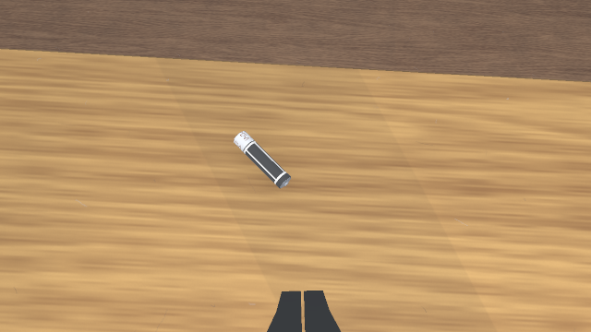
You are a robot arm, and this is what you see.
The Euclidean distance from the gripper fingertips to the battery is 0.15 m.
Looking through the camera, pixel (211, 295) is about 0.25 m away.
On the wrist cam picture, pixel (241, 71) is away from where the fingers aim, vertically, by 0.08 m up.
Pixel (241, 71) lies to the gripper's left.
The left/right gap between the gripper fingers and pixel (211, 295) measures 0.05 m to the left.
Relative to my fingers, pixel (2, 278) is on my left.
